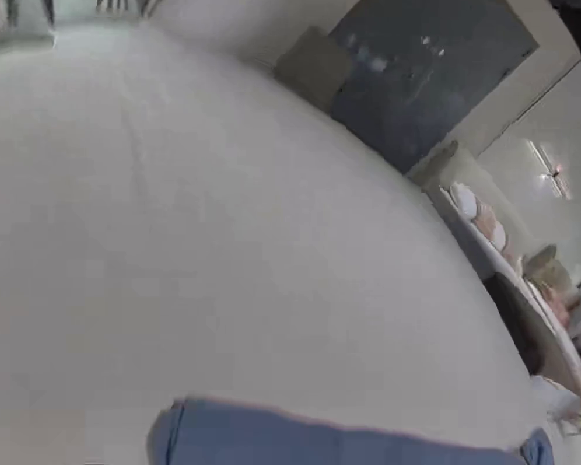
> Estimate the distance from the camera to point <550, 127>. Use a full sentence.
The depth of point <550, 127> is 2.83 meters.
> Estimate the distance from the camera to point <521, 297>. Use a full sentence.
The depth of point <521, 297> is 1.86 meters.
> Estimate the distance from the camera to point <437, 41>. Use a full sentence.
The depth of point <437, 41> is 2.48 meters.
> Estimate the distance from the camera to point <287, 179>. Use a full sentence.
The depth of point <287, 179> is 0.54 meters.
> Estimate the distance from the camera to point <559, 90>. Use a full sentence.
The depth of point <559, 90> is 2.58 meters.
